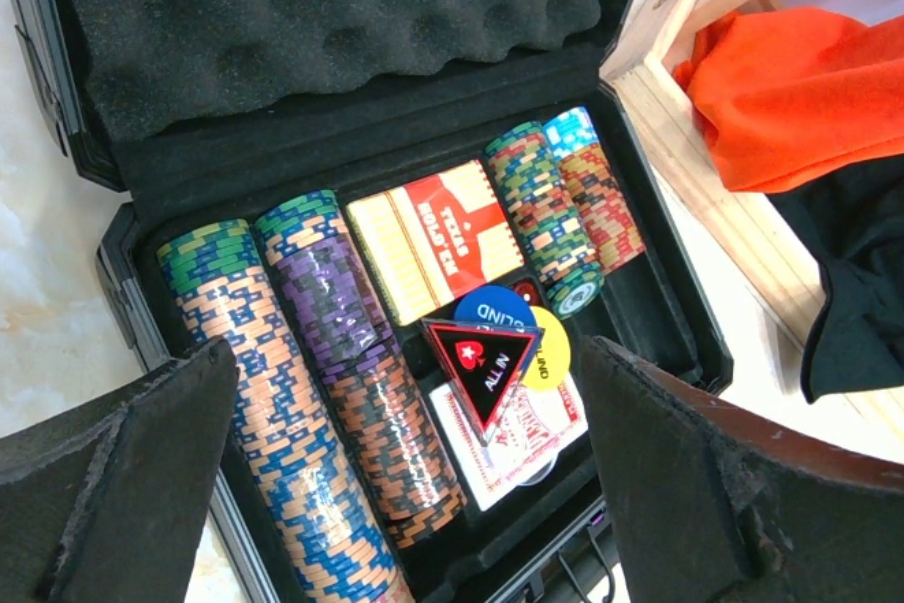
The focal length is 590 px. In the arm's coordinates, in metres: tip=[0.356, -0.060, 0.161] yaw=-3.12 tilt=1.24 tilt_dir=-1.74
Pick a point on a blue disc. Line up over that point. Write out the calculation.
Blue disc: pixel (491, 305)
Going straight down, the gripper lands at: (285, 393)
Error right in the image ≈ 0.115 m
Error up in the image ≈ 0.056 m
Image right, in the arm's axes = (cos(yaw), sin(yaw)) = (cos(-3.12), sin(-3.12)) = (-1.000, -0.022)
Image up, in the arm's axes = (-sin(yaw), cos(yaw)) = (0.022, -1.000)
Move = error right × image right + error up × image up = 0.115 × (-1.000, -0.022) + 0.056 × (0.022, -1.000) = (-0.114, -0.059) m
Goal = tip + move = (0.356, -0.060) + (-0.114, -0.059) = (0.242, -0.119) m
Length of the move = √((-0.114)² + (-0.059)²) = 0.128 m
Lined up before moving (within 0.02 m)? 0.128 ≥ 0.02, so no
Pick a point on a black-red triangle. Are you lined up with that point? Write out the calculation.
Black-red triangle: pixel (483, 378)
Going straight down, the gripper lands at: (285, 393)
Error right in the image ≈ 0.105 m
Error up in the image ≈ 0.015 m
Image right, in the arm's axes = (cos(yaw), sin(yaw)) = (cos(-3.12), sin(-3.12)) = (-1.000, -0.022)
Image up, in the arm's axes = (-sin(yaw), cos(yaw)) = (0.022, -1.000)
Move = error right × image right + error up × image up = 0.105 × (-1.000, -0.022) + 0.015 × (0.022, -1.000) = (-0.105, -0.017) m
Goal = tip + move = (0.356, -0.060) + (-0.105, -0.017) = (0.251, -0.077) m
Length of the move = √((-0.105)² + (-0.017)²) = 0.106 m
Lined up (within 0.02 m)? 0.106 ≥ 0.02, so no
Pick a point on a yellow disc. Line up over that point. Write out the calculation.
Yellow disc: pixel (547, 371)
Going straight down, the gripper lands at: (285, 393)
Error right in the image ≈ 0.154 m
Error up in the image ≈ 0.024 m
Image right, in the arm's axes = (cos(yaw), sin(yaw)) = (cos(-3.12), sin(-3.12)) = (-1.000, -0.022)
Image up, in the arm's axes = (-sin(yaw), cos(yaw)) = (0.022, -1.000)
Move = error right × image right + error up × image up = 0.154 × (-1.000, -0.022) + 0.024 × (0.022, -1.000) = (-0.153, -0.027) m
Goal = tip + move = (0.356, -0.060) + (-0.153, -0.027) = (0.203, -0.087) m
Length of the move = √((-0.153)² + (-0.027)²) = 0.155 m
Lined up before moving (within 0.02 m)? 0.155 ≥ 0.02, so no
